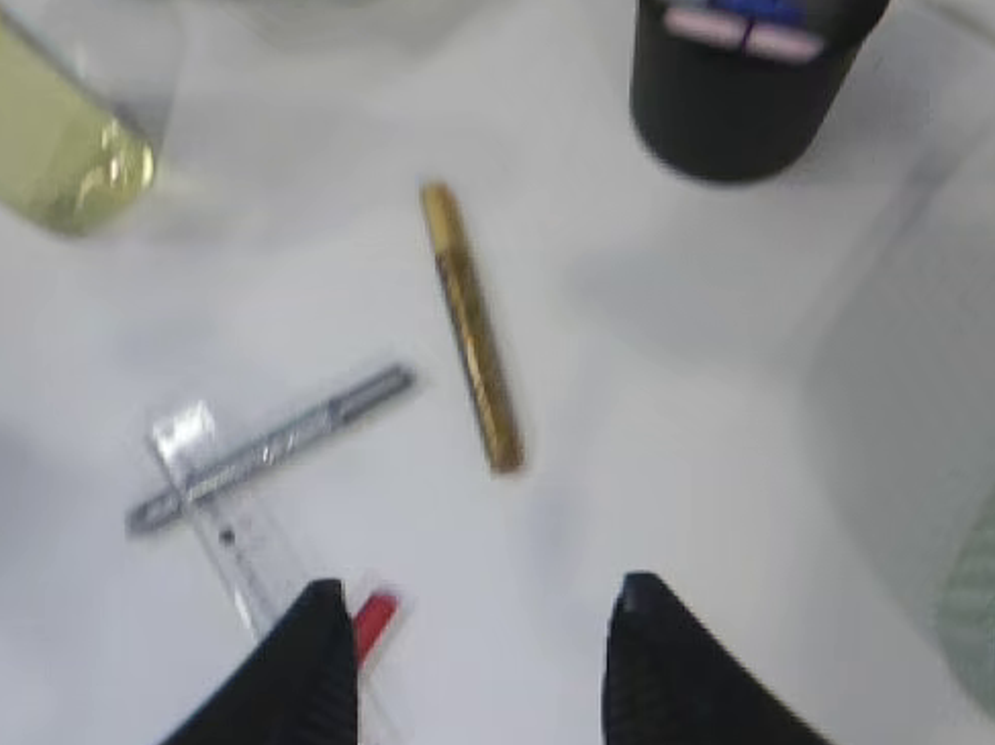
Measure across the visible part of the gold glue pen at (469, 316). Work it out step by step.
Actual size ≈ 12.6 cm
Edge pixels: (435, 182), (510, 472)
Apparent size = √((510 − 435)² + (472 − 182)²) = 300 px
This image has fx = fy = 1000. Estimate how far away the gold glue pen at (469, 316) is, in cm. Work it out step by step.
Distance = focal length × actual size / apparent size = 1000 × 12.6 / 300 = 42.0 cm
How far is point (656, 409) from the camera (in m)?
0.398
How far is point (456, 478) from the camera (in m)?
0.401
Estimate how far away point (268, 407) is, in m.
0.415
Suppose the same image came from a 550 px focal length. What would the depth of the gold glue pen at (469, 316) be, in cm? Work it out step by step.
Distance = focal length × actual size / apparent size = 550 × 12.6 / 300 = 23.1 cm
